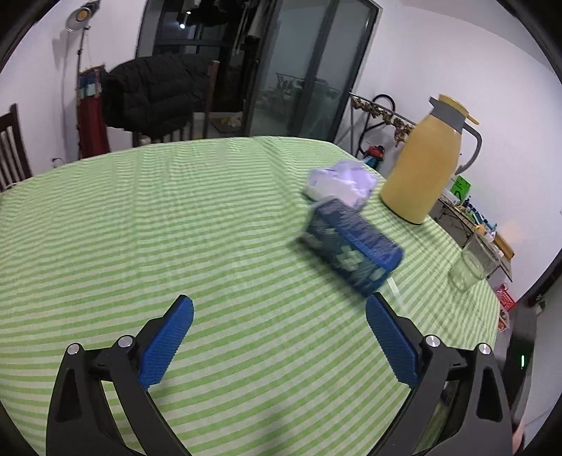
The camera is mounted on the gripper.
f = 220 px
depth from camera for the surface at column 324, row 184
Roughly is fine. Approximately 345 mm.
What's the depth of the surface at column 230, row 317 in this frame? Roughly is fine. Approximately 194 mm.
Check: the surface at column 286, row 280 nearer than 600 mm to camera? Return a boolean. True
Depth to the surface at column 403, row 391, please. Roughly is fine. Approximately 160 mm.
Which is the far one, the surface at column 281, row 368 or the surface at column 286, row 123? The surface at column 286, row 123.
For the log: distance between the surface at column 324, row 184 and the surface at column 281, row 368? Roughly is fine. Approximately 280 mm.
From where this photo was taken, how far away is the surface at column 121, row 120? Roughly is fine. Approximately 588 mm.
